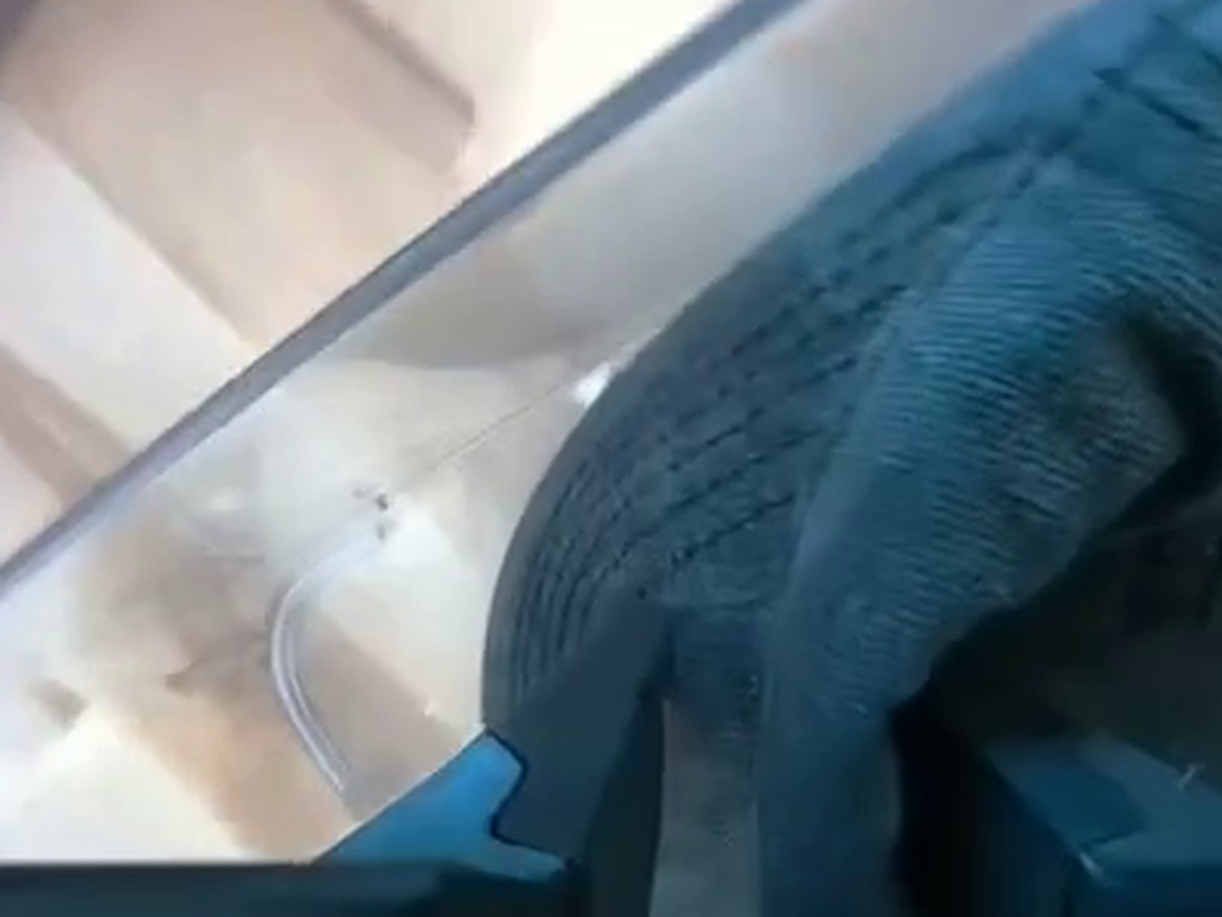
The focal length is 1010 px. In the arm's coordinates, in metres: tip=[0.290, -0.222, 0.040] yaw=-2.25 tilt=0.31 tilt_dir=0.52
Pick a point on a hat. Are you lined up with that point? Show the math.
Hat: at (1177, 303)
Spot straight below the gripper: (773, 656)
Gap right in the picture ≈ 0.034 m
Gap up in the picture ≈ 0.039 m
Picture right, in the arm's axes = (cos(yaw), sin(yaw)) = (cos(-2.25), sin(-2.25)) = (-0.628, -0.778)
Picture up, in the arm's axes = (-sin(yaw), cos(yaw)) = (0.778, -0.628)
Move = gap right · picture right + gap up · picture up = 0.034 · (-0.628, -0.778) + 0.039 · (0.778, -0.628) = (0.009, -0.051) m
Target = tip + move = (0.290, -0.222) + (0.009, -0.051) = (0.299, -0.273) m
Distance to move = √(0.009² + (-0.051)²) = 0.052 m
Lined up (within 0.02 m)? 0.052 ≥ 0.02, so no
